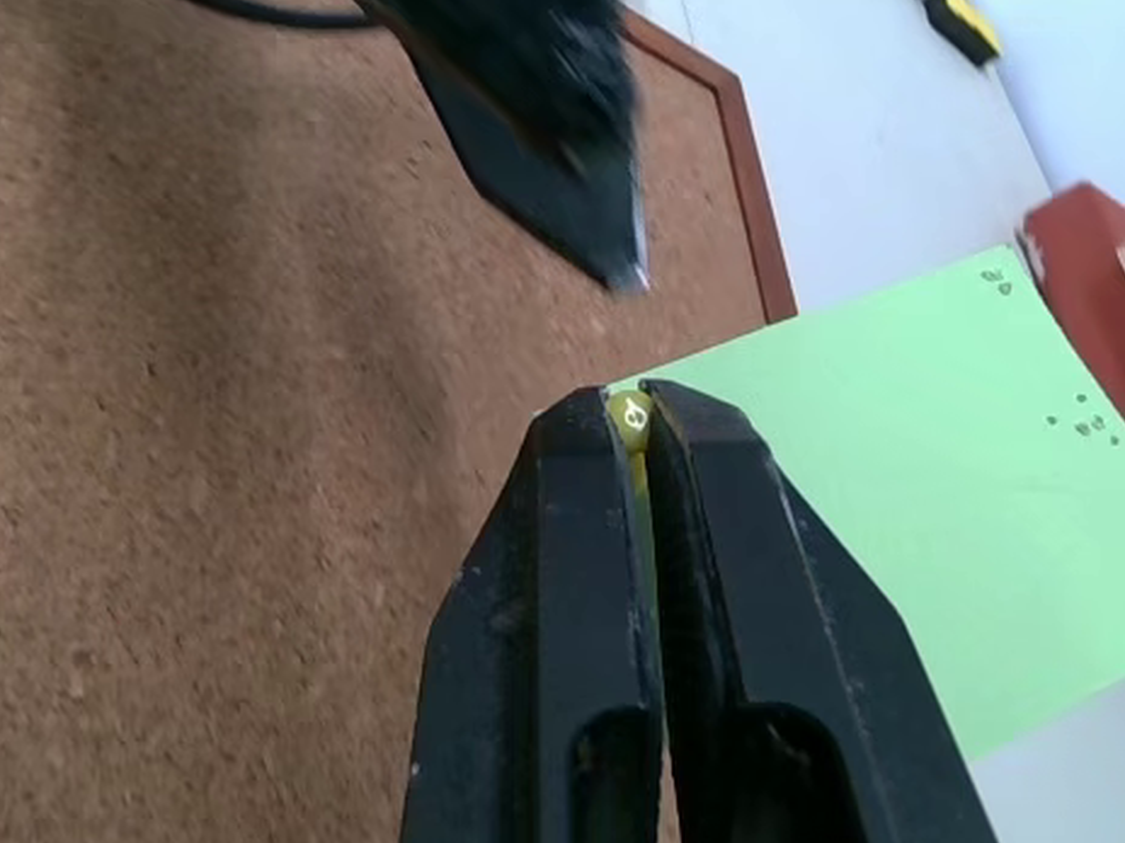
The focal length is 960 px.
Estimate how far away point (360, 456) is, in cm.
20.1
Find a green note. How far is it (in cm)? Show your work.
Pixel: (932, 413)
Edges: (831, 310), (1104, 687)
Apparent span = √((1104 − 831)² + (687 − 310)²) = 465 px
True span ≈ 5.9 cm
Depth = focal length × true span ÷ apparent span = 960 × 5.9 ÷ 465 = 12.2 cm
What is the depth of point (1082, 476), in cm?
12.2
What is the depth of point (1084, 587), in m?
0.115
